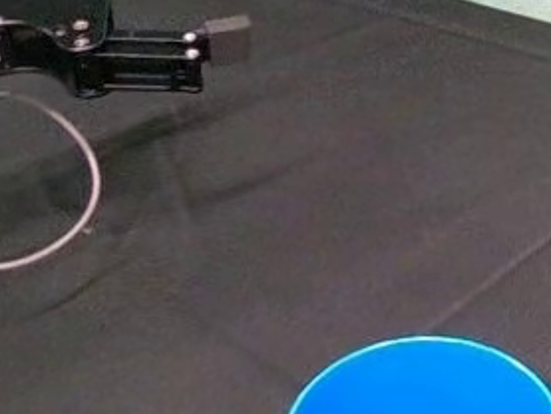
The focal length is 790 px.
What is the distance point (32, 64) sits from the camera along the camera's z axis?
1.135ft

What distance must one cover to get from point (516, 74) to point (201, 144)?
0.20 meters

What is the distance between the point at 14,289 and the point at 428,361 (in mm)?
253

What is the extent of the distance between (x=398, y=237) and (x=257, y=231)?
7.1 centimetres

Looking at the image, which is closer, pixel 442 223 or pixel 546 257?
pixel 546 257

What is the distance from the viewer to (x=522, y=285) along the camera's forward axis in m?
0.33

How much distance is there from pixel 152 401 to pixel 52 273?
0.11 m

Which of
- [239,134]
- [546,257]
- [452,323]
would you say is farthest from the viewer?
[239,134]

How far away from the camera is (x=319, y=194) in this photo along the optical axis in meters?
0.42

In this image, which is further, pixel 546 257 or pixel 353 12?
pixel 353 12

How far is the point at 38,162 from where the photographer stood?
499 mm

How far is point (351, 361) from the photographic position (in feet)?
0.64

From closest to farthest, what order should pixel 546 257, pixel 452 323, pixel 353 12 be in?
pixel 452 323 → pixel 546 257 → pixel 353 12

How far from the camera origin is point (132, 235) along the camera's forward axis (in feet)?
1.36

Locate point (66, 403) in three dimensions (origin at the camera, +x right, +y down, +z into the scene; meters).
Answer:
(-0.083, 0.079, 0.318)

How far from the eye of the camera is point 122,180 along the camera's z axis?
46.4 cm

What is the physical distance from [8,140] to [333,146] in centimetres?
21.3

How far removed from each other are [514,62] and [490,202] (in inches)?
6.51

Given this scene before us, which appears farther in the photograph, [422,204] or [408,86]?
[408,86]

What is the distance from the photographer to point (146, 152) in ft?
1.60

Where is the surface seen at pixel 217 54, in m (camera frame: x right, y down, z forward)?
(-0.023, -0.063, 0.344)

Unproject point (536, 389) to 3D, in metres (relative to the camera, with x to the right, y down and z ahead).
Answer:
(0.061, 0.042, 0.175)

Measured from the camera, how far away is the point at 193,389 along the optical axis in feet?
1.02
